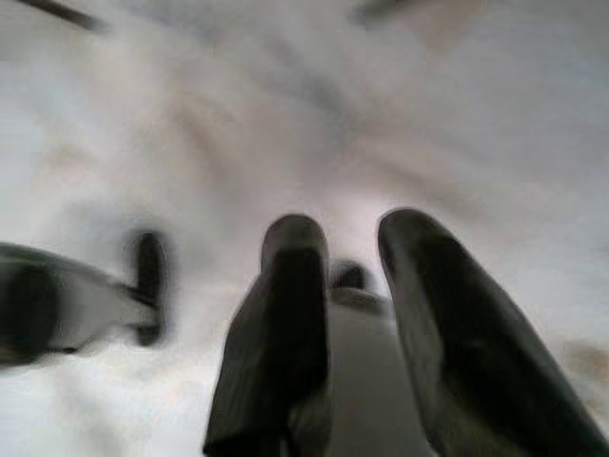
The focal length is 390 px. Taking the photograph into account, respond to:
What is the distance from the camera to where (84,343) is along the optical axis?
0.40 meters

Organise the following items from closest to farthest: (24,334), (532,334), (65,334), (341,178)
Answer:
(532,334) < (24,334) < (65,334) < (341,178)

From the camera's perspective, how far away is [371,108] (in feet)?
2.05

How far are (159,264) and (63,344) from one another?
0.30 m

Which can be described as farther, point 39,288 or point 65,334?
point 65,334

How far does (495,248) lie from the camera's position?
0.60 metres

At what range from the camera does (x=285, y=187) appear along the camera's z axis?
0.64 m

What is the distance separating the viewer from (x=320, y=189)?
2.078ft

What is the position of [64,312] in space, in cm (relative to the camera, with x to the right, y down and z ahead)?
(-21.7, 7.9, 34.5)

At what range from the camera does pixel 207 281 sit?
0.64 metres

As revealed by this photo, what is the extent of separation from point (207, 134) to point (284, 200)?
0.18 metres

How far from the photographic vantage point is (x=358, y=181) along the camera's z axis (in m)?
0.63

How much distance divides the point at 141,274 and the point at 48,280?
12.59 inches

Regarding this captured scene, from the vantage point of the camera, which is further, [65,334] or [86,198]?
[86,198]

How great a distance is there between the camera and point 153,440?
659 mm

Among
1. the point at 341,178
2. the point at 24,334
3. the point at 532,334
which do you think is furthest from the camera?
the point at 341,178

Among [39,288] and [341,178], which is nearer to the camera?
[39,288]

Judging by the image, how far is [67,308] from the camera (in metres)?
0.35

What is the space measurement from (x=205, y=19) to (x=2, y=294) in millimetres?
558

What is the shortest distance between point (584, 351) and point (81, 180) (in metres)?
0.89

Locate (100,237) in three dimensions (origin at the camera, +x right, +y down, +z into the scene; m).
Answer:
(-0.358, 0.022, 0.671)

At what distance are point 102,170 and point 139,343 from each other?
310 millimetres

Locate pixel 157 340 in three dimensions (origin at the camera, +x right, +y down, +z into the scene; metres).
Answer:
(-0.249, 0.195, 0.647)
